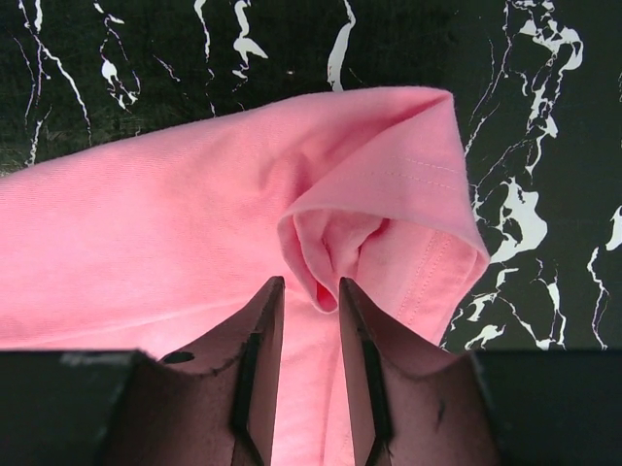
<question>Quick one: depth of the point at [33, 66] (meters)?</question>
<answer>0.150 meters.</answer>
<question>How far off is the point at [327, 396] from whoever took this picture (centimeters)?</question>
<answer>21.1 centimeters.</answer>
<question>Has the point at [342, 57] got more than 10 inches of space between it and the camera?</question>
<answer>No.</answer>
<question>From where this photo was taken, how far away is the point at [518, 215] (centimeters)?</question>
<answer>18.2 centimeters.</answer>
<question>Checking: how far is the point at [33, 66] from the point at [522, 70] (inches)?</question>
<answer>7.9 inches.</answer>
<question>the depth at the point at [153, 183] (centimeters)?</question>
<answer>15.5 centimeters.</answer>
